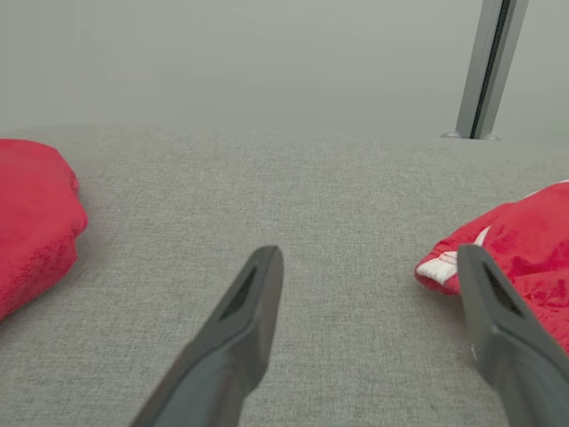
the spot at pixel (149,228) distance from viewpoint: 0.288 m
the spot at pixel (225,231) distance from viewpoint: 0.281 m
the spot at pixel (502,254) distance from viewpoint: 0.194 m
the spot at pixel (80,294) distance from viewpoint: 0.243 m
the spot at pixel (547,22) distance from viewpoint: 0.608 m
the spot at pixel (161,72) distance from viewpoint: 0.741 m
